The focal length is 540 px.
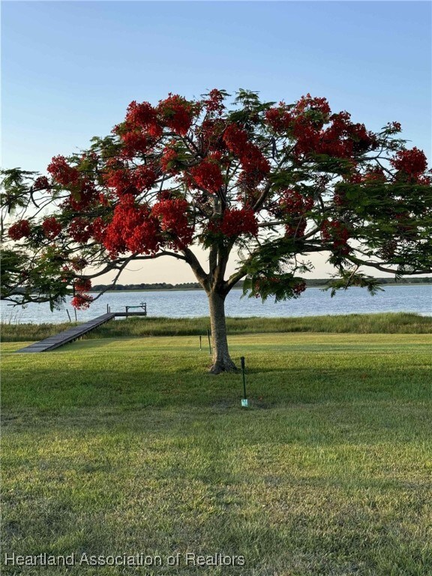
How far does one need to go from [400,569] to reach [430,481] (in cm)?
168

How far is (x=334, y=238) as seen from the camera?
9.96 m

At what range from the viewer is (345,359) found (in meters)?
15.2

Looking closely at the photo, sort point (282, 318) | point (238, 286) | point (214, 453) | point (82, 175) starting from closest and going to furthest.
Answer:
1. point (214, 453)
2. point (82, 175)
3. point (238, 286)
4. point (282, 318)

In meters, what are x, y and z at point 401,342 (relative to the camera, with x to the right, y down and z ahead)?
(7.34, 2.15, 21.30)

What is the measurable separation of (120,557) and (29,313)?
65.7 metres

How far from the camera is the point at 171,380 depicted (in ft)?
40.3

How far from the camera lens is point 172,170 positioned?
10414mm

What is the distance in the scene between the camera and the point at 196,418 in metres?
8.11

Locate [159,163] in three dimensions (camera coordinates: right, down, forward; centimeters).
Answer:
(-114, -250, 1085)

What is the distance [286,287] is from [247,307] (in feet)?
204

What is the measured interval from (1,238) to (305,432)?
27.2ft

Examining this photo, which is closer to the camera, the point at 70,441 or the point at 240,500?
the point at 240,500

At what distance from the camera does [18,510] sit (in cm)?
406

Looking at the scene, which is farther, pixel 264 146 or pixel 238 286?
pixel 238 286

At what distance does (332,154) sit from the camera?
10.3 metres

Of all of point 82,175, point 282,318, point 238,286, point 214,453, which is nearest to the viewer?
point 214,453

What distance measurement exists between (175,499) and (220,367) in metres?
8.93

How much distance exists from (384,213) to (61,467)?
742cm

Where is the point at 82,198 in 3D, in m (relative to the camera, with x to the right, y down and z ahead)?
(-2.84, -1.91, 11.49)

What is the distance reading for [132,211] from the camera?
9391 millimetres

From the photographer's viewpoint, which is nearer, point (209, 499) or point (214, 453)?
point (209, 499)

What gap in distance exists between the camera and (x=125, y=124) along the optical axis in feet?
36.9
